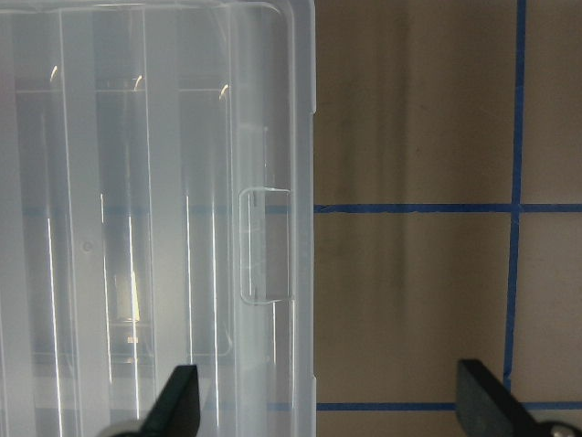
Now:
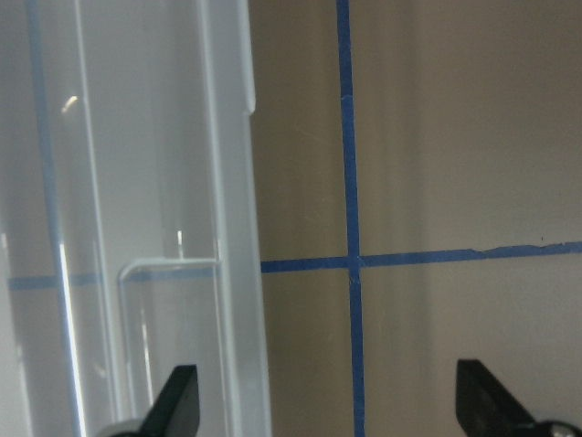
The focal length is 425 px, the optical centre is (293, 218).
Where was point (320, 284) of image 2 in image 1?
[489, 223]
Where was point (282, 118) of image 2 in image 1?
[472, 100]
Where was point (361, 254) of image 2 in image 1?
[521, 203]
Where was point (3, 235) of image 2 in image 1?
[271, 174]
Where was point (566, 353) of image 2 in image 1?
out of view
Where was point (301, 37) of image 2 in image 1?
[490, 44]
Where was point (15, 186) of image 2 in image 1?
[283, 140]
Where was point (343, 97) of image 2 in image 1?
[516, 87]
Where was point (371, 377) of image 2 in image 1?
[521, 295]
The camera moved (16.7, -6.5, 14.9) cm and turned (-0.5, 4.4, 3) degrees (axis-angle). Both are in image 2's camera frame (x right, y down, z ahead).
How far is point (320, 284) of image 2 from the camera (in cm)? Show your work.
Match in image 1: (489, 223)
Lens distortion: small
With the camera's turn undone = (489, 223) rotated by (0.5, -4.4, -3) degrees = (451, 210)
Parallax in x = 451 - 320 = 131 px
Pixels from centre = 451 - 293 = 158 px
Depth = (focal length · move right - pixels from centre · move ahead) / parallax = (425 · 16.7 - 158 · 14.9) / 131 = (7097.5 - 2354.2) / 131 = 4743.3 / 131 = 36.2 cm
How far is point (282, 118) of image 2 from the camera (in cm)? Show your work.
Match in image 1: (472, 100)
Lens distortion: small
With the camera's turn undone = (472, 100) rotated by (0.5, -4.4, -3) degrees = (429, 91)
Parallax in x = 429 - 282 = 147 px
Pixels from centre = 429 - 293 = 136 px
Depth = (focal length · move right - pixels from centre · move ahead) / parallax = (425 · 16.7 - 136 · 14.9) / 147 = (7097.5 - 2026.4) / 147 = 5071.1 / 147 = 34.5 cm
